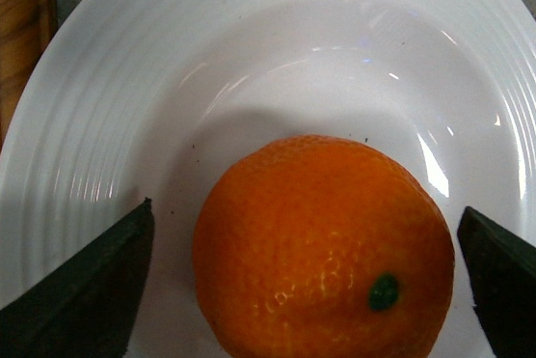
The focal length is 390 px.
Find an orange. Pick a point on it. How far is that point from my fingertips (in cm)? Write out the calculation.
Where the fingertips would meet: pixel (306, 219), depth ≈ 10.2 cm
Orange: pixel (321, 255), depth ≈ 8.4 cm
Forward = object depth − fingertip depth = 8.4 − 10.2 = -1.8 cm
Right of the fingertips ≈ 0.1 cm
Down from the fingertips ≈ 0.5 cm
Total distance = √(forward² + right² + down²) = √((-1.8)² + 0.1² + 0.5²) = 1.9 cm
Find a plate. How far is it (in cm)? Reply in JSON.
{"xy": [84, 104], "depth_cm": 10.0}
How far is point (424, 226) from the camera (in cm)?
9.3
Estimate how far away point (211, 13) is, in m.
0.114
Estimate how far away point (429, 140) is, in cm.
16.0
